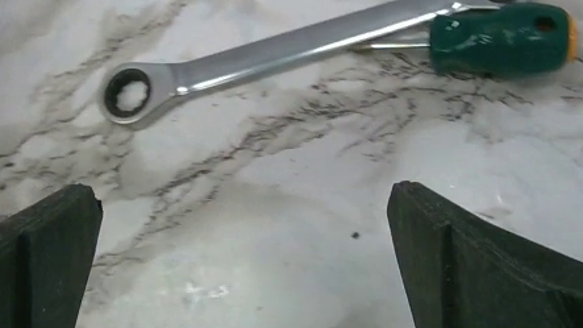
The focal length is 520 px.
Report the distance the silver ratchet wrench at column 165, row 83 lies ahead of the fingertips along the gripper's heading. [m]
0.116 m forward.
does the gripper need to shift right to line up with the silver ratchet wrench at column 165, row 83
no
